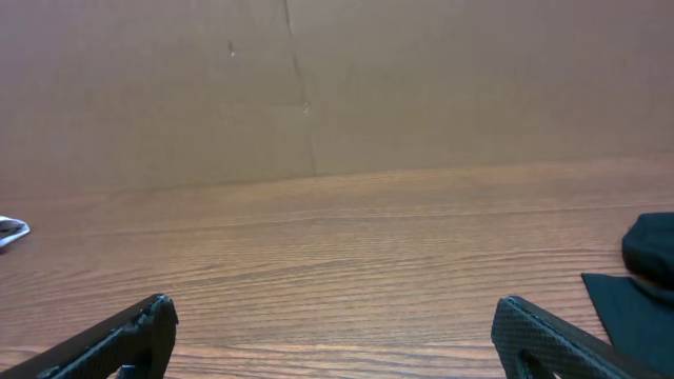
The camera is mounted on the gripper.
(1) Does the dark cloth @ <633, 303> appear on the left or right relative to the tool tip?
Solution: Right, no doubt.
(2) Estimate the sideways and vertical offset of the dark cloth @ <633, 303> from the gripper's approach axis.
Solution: Go 263mm to the right and 146mm down.
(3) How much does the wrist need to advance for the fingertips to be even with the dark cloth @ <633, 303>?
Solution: Estimated 160mm.
